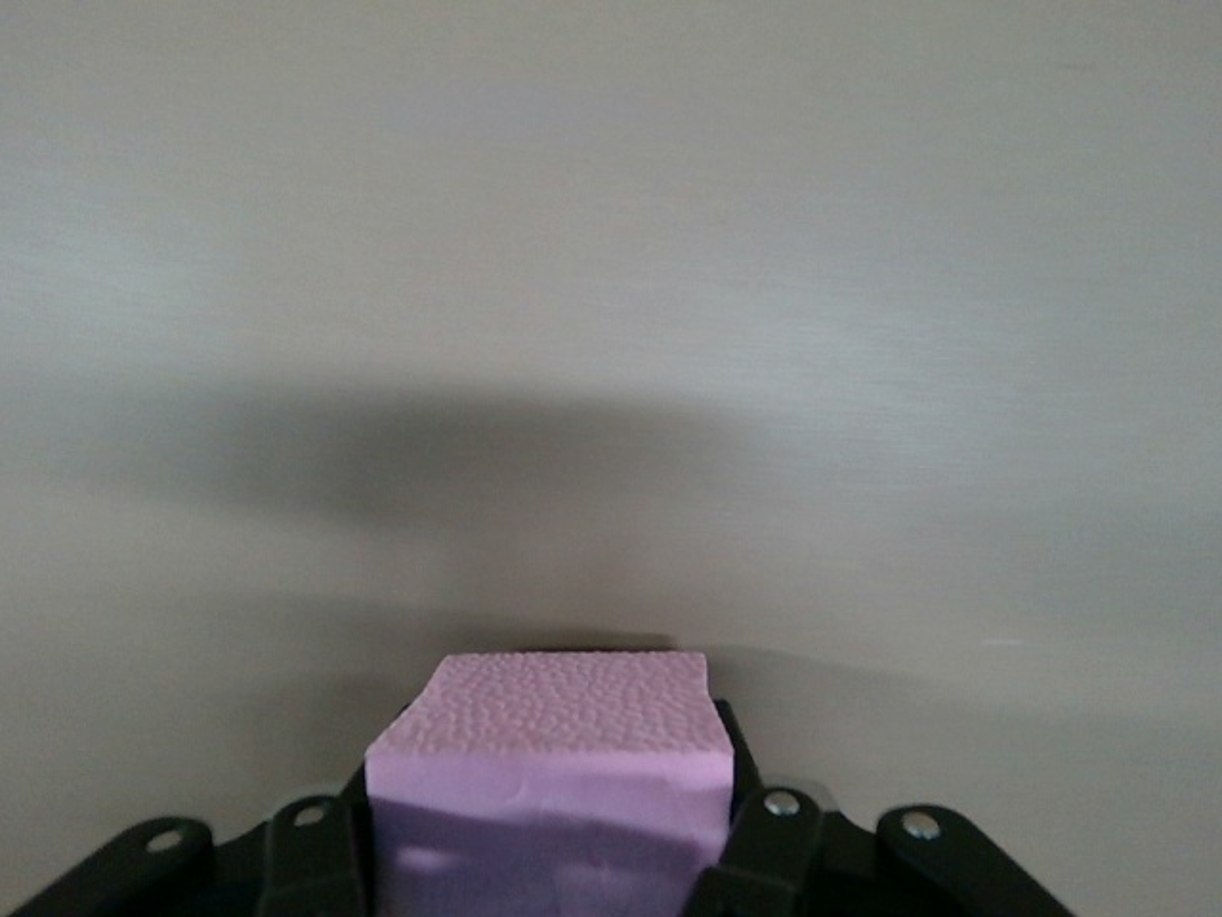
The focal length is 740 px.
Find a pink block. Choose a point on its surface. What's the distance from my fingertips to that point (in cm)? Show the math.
Where the fingertips would meet: at (566, 730), depth ≈ 16.4 cm
Pink block: at (548, 784), depth ≈ 11.3 cm
Ahead = object depth - fingertip depth = 11.3 - 16.4 = -5.1 cm
Right of the fingertips ≈ 0.1 cm
Down from the fingertips ≈ -1.0 cm
Total distance = √(ahead² + right² + down²) = √((-5.1)² + 0.1² + (-1.0)²) = 5.2 cm
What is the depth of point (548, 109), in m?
0.18
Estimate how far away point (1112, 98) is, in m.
0.17
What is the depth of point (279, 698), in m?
0.19
